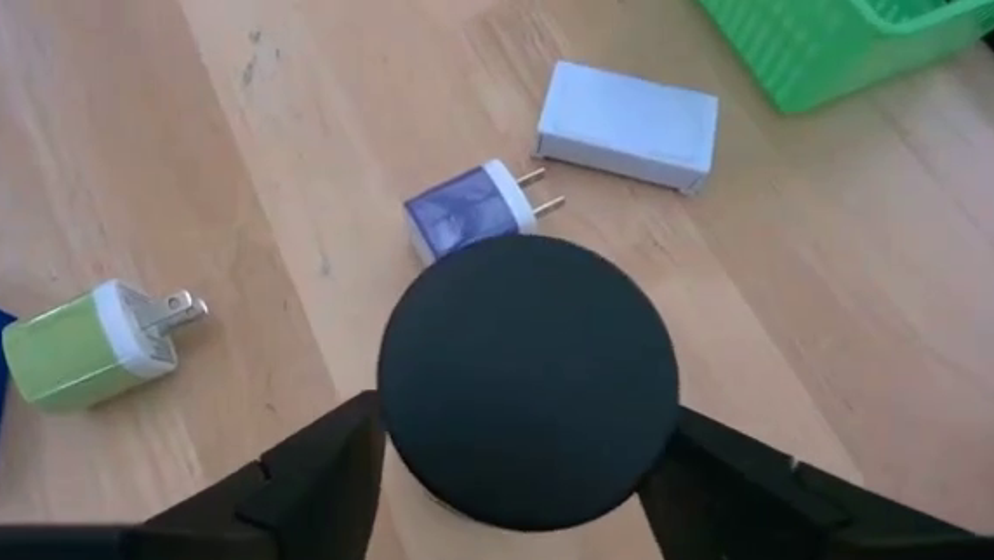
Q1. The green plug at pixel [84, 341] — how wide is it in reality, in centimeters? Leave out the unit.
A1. 3.1

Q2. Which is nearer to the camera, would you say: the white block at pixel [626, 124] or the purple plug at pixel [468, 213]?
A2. purple plug

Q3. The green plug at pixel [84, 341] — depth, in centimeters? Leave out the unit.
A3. 15.9

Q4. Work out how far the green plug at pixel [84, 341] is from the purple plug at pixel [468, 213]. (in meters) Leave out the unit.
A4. 0.118

